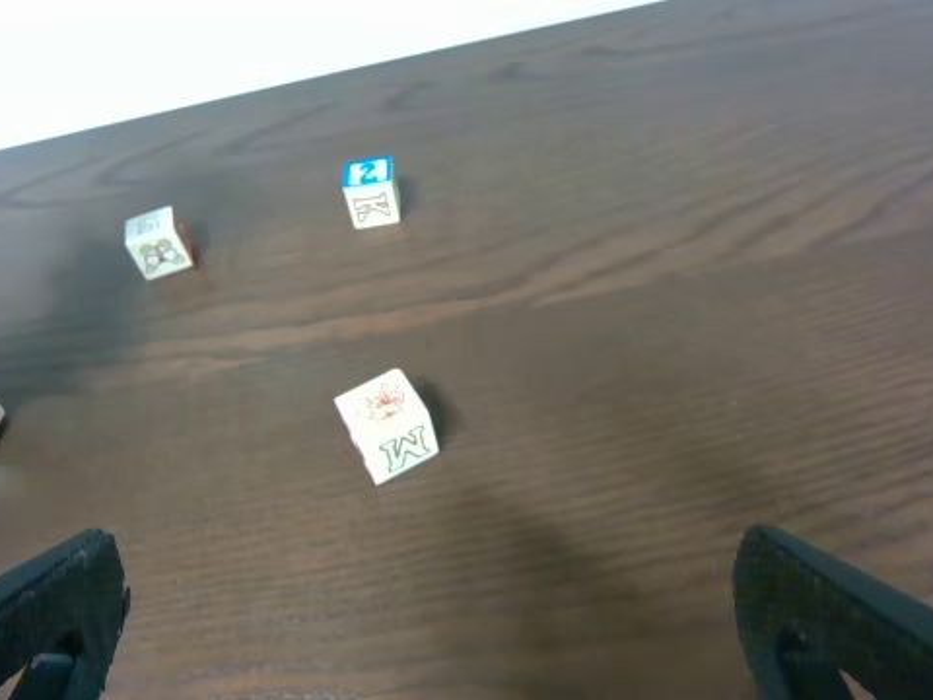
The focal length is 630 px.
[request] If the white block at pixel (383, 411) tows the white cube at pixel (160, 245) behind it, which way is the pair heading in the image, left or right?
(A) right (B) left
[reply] A
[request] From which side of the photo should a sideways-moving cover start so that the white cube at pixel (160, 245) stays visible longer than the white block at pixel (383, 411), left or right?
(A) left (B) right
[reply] B
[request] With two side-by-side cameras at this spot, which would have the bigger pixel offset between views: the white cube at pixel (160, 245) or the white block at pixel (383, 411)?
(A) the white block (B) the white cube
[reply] A
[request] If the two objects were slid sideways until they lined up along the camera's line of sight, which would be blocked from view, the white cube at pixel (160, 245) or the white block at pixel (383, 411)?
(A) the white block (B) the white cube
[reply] B
